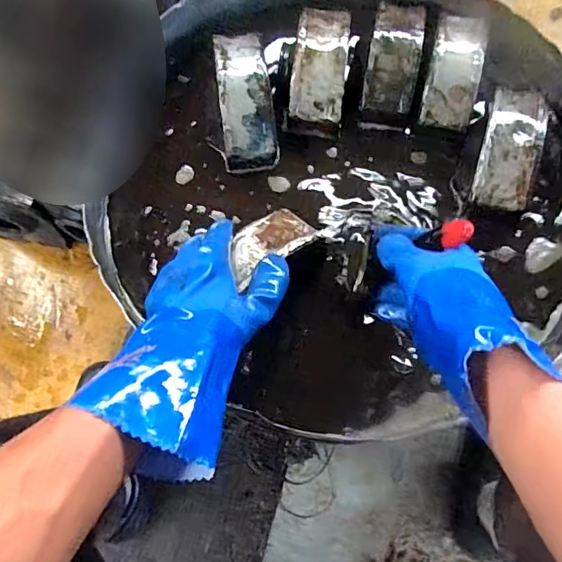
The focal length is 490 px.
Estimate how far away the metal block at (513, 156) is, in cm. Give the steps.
Opposite edges: (524, 90), (497, 208)
Actual size ≈ 13.3 cm
Apparent size = √((524 - 497)² + (208 - 90)²) = 121 px
Distance from the camera = focal length × actual size / apparent size = 490 × 13.3 / 121 = 53.9 cm
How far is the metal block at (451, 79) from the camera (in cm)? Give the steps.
Opposite edges: (467, 17), (442, 128)
Actual size ≈ 13.4 cm
Apparent size = √((467 - 442)² + (128 - 17)²) = 114 px
Distance from the camera = focal length × actual size / apparent size = 490 × 13.4 / 114 = 57.6 cm
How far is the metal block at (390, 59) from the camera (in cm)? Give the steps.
Opposite edges: (403, 7), (384, 114)
Actual size ≈ 13.2 cm
Apparent size = √((403 - 384)² + (114 - 7)²) = 109 px
Distance from the camera = focal length × actual size / apparent size = 490 × 13.2 / 109 = 59.3 cm
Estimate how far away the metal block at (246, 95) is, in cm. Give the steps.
Opposite edges: (240, 35), (253, 172)
Actual size ≈ 16.2 cm
Apparent size = √((253 - 240)² + (172 - 35)²) = 138 px
Distance from the camera = focal length × actual size / apparent size = 490 × 16.2 / 138 = 57.5 cm
